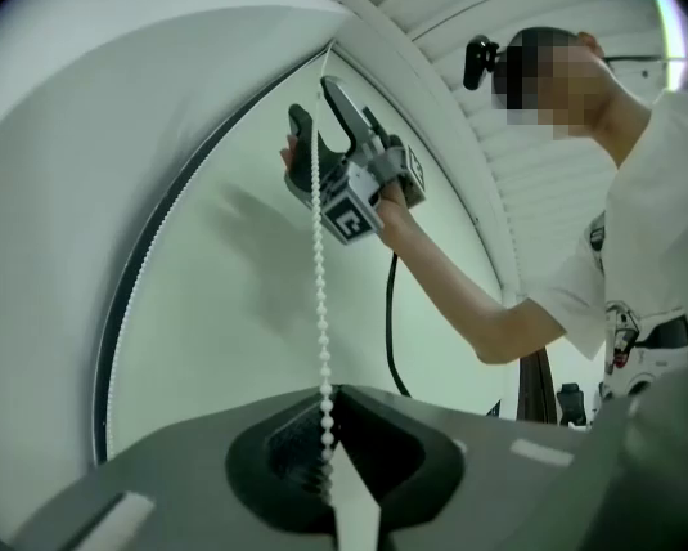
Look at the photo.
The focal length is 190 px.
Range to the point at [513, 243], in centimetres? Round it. Approximately 192 cm.
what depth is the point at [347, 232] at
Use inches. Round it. 9 in, roughly.
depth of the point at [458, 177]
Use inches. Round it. 47 in, roughly.
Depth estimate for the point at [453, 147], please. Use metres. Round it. Depth: 1.04 m.
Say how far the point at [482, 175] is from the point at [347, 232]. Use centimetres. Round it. Looks like 160 cm.
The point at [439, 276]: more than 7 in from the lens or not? yes
